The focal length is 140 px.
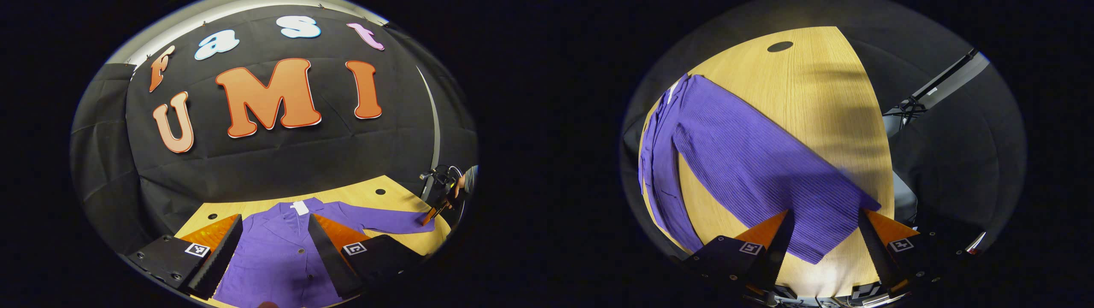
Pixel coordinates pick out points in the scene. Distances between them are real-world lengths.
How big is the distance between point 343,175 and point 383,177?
0.280 meters

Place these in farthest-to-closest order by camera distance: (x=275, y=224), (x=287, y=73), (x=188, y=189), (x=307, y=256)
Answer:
(x=188, y=189)
(x=275, y=224)
(x=287, y=73)
(x=307, y=256)

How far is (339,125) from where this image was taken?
0.505 meters

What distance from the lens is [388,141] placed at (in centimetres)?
50.1

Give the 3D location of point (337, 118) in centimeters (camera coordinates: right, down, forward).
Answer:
(26.4, -18.6, 49.3)

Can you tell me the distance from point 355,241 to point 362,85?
0.583m

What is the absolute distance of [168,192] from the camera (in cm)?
70.7

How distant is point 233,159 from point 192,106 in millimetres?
335

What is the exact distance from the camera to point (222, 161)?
0.603 metres

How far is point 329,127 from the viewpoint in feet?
1.670

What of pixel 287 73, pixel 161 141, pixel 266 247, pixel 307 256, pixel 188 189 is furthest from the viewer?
pixel 188 189

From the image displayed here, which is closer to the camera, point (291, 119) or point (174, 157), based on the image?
point (291, 119)

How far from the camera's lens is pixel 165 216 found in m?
0.666

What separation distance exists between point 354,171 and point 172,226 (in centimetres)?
126.1

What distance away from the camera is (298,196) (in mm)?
681

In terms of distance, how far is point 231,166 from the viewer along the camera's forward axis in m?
0.613

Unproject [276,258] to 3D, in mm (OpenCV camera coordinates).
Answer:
(7, 329, 299)

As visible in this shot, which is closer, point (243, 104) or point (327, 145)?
point (243, 104)

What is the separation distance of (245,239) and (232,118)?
530 millimetres

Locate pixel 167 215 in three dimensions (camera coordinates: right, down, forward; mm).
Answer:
(-758, 462, 681)

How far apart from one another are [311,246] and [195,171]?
65.7cm

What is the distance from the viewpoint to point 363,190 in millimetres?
556

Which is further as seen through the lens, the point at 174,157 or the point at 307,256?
the point at 174,157
